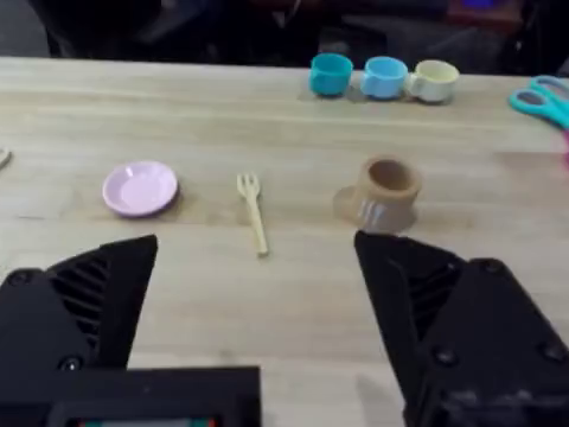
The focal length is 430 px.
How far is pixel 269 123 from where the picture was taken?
0.56 metres

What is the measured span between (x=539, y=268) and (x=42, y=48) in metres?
2.78

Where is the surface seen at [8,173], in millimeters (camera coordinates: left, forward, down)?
(312, 468, -45)

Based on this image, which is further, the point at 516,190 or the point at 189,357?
the point at 516,190

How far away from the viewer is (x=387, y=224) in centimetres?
44.2

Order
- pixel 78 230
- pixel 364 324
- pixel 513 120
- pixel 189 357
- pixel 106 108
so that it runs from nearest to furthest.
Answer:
1. pixel 189 357
2. pixel 364 324
3. pixel 78 230
4. pixel 106 108
5. pixel 513 120

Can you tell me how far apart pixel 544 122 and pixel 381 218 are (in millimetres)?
326

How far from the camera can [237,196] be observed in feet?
1.55

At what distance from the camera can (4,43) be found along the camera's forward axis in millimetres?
2388

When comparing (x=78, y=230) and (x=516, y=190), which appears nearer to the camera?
(x=78, y=230)

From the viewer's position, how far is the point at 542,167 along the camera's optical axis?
54.1 centimetres

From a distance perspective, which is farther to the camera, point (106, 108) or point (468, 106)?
point (468, 106)

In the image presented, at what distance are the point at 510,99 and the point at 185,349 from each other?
0.55m

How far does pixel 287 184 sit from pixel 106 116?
0.26m

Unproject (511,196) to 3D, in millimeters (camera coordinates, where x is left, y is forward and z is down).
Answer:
(-253, 506, -19)

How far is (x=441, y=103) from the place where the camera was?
24.30 inches

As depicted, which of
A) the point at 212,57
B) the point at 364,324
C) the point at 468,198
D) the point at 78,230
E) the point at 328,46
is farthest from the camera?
the point at 212,57

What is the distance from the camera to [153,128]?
1.767 ft

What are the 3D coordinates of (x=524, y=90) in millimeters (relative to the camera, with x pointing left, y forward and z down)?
(-333, 629, -172)

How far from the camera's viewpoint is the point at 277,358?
1.178 ft

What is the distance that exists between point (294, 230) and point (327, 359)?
137 millimetres

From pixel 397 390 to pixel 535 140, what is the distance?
396 millimetres

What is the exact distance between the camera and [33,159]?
1.592ft
